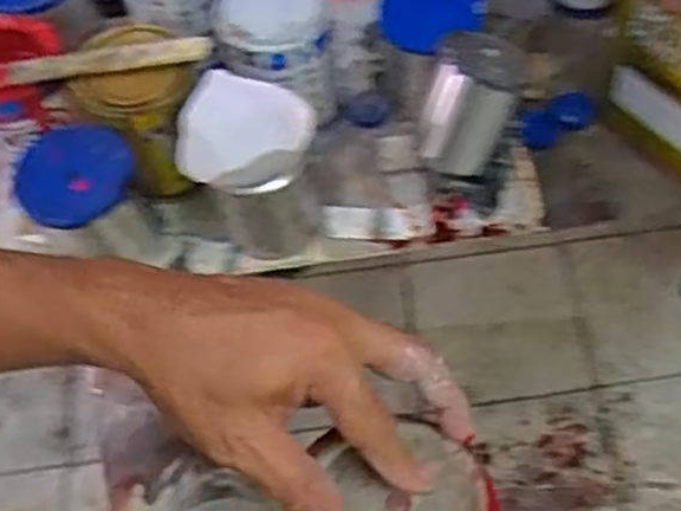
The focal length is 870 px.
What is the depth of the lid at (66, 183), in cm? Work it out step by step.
Opposite edges: (13, 176), (134, 176)
Real size ~ 10.6 cm
Size in pixels = 134 - 13 = 121 px
Depth = focal length * real size / size in pixels = 870 * 10.6 / 121 = 76.2 cm
